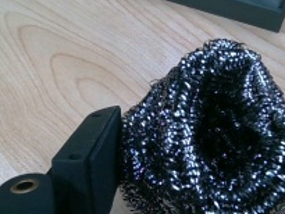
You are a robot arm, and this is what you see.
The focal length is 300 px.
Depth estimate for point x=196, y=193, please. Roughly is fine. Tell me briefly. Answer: Point x=196, y=193 lies at roughly 0.06m from the camera.
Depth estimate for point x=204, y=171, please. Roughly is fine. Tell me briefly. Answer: Point x=204, y=171 lies at roughly 0.07m from the camera.
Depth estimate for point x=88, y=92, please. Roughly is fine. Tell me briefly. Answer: Point x=88, y=92 lies at roughly 0.15m from the camera.
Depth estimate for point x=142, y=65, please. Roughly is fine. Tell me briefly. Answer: Point x=142, y=65 lies at roughly 0.15m from the camera.
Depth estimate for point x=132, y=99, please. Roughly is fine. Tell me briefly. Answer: Point x=132, y=99 lies at roughly 0.14m from the camera.
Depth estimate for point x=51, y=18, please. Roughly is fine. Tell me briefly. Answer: Point x=51, y=18 lies at roughly 0.18m from the camera.
